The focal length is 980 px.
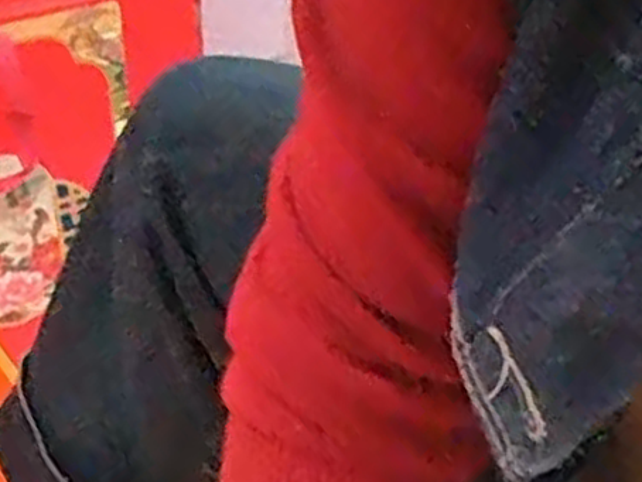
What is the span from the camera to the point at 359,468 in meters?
0.326

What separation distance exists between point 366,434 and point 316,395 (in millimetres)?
21

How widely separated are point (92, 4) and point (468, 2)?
0.664m

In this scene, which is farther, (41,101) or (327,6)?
(41,101)

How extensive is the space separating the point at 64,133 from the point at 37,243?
0.117 meters

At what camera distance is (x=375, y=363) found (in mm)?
313

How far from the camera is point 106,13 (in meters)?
0.880

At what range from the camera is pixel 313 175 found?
0.980 feet

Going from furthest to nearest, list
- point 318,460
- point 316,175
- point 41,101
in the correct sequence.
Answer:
point 41,101 > point 318,460 > point 316,175

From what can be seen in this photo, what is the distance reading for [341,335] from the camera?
0.316m

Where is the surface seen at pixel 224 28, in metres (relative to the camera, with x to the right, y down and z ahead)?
(-0.118, -0.258, 1.176)

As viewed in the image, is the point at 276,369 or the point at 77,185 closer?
the point at 276,369

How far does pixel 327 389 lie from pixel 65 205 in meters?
0.683

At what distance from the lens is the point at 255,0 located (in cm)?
120.1

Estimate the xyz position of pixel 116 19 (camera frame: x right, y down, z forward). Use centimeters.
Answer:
(-19.1, -20.7, 89.4)

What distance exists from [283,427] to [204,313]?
170 mm

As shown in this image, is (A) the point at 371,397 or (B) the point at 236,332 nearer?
(A) the point at 371,397

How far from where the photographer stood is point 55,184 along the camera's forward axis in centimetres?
93.6

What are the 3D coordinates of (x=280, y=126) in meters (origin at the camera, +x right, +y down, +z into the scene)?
(-0.020, -0.058, 0.497)

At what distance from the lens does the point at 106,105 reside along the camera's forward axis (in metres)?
0.935

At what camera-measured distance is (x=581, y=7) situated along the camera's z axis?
0.266 meters

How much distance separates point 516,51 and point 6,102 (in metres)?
0.685

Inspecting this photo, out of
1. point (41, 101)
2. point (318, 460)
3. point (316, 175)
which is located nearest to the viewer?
point (316, 175)
